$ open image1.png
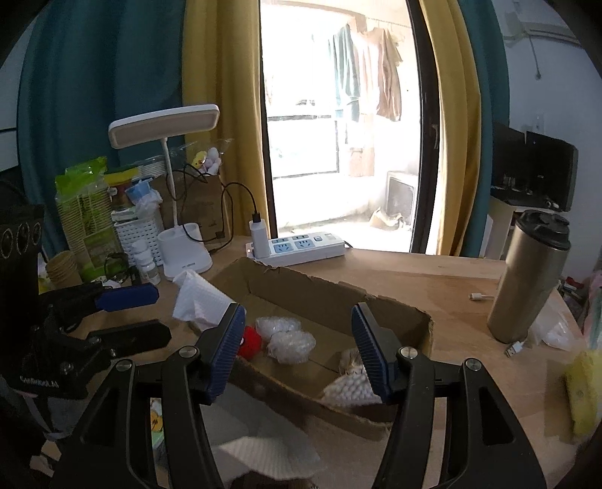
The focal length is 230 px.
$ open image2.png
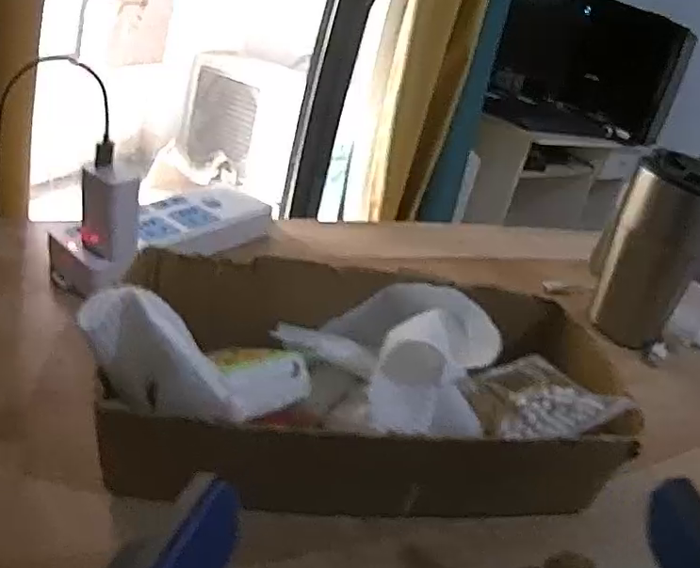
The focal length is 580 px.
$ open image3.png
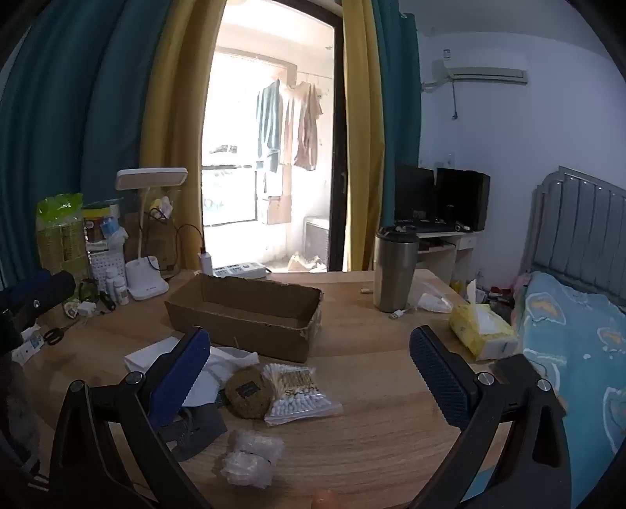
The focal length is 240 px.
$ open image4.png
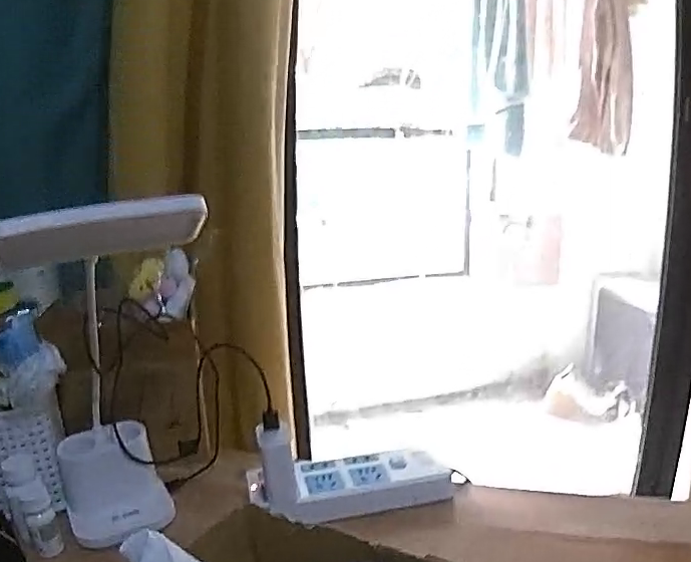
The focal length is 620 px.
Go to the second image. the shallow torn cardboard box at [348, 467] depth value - 9.2 inches.
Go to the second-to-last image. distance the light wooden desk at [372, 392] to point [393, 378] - 1.7 inches.
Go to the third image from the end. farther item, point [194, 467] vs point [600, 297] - Point [600, 297].
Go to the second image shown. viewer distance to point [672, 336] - 18.3 inches.
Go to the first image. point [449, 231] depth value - 31.1 inches.
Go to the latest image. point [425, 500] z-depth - 21.0 inches.
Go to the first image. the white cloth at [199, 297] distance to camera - 9.0 inches.
